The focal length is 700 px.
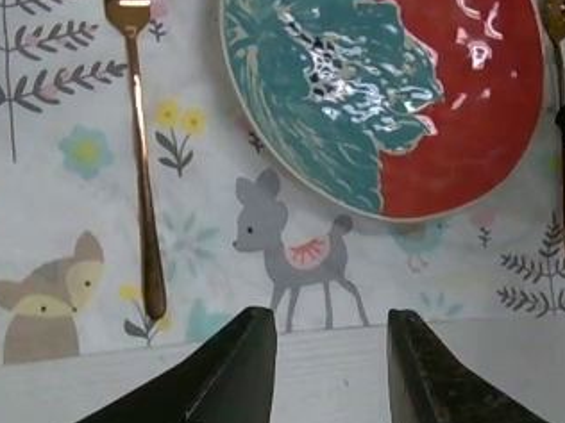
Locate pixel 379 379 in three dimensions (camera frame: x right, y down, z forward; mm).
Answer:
(58, 100, 410)

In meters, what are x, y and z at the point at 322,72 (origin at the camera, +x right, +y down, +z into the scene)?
(0.024, -0.081, 0.413)

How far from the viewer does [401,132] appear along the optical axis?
423mm

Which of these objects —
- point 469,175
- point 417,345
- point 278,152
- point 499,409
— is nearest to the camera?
point 499,409

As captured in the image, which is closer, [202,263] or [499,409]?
[499,409]

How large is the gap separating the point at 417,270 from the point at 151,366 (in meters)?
0.167

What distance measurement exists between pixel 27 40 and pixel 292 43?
139mm

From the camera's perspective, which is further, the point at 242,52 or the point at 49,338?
the point at 242,52

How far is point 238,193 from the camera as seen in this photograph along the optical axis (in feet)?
1.292

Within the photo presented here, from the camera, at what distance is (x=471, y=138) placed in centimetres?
43.2

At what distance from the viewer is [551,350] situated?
451 mm

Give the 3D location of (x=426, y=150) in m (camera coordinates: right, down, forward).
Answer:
(0.088, -0.037, 0.424)

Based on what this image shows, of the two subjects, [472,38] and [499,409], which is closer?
[499,409]

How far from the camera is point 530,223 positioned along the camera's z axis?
453 mm

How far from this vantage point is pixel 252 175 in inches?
15.63

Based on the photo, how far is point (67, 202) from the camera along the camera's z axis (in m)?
0.367

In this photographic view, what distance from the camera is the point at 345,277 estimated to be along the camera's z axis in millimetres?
410

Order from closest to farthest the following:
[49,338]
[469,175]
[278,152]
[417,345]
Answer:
[417,345] < [49,338] < [278,152] < [469,175]

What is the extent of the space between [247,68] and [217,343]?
28.6 cm

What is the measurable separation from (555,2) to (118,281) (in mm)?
340

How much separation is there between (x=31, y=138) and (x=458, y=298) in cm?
26.2

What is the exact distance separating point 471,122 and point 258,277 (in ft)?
0.548

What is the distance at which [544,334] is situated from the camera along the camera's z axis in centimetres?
45.0
